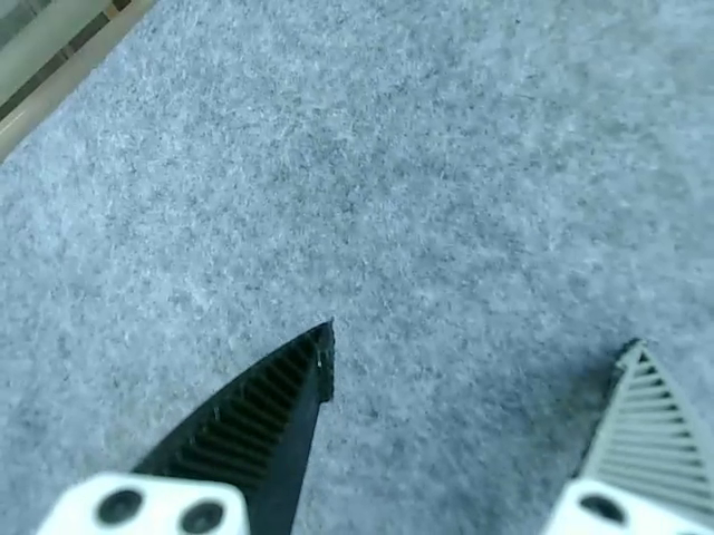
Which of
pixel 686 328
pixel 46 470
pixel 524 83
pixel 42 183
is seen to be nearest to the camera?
pixel 686 328

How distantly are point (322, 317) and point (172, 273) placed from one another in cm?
5.1

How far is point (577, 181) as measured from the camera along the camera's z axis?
0.411ft

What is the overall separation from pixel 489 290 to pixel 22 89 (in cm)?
19.8

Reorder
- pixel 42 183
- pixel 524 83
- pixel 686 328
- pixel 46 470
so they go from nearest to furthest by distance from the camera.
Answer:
pixel 686 328, pixel 524 83, pixel 46 470, pixel 42 183

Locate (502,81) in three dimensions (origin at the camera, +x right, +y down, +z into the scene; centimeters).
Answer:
(3.9, -5.0, 13.5)

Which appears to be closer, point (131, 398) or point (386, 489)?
point (386, 489)

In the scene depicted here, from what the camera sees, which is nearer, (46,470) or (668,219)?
(668,219)

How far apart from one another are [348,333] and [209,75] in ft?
0.315

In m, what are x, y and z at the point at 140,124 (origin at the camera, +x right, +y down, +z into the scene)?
(-0.071, -0.047, 0.167)

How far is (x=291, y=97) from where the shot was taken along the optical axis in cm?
15.3

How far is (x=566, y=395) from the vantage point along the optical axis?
11.8 cm

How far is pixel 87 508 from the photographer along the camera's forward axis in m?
0.071

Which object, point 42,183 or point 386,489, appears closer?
point 386,489

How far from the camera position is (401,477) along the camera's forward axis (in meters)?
0.124

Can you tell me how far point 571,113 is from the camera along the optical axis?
0.421 feet

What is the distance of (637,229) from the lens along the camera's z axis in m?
0.119

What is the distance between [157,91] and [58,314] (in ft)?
0.260

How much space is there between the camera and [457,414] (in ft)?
0.405

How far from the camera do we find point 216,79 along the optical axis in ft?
0.531

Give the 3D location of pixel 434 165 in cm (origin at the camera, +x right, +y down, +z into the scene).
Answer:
(2.1, -2.8, 13.6)

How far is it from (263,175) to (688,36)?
4.59 inches

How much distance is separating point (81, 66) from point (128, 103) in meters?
0.034
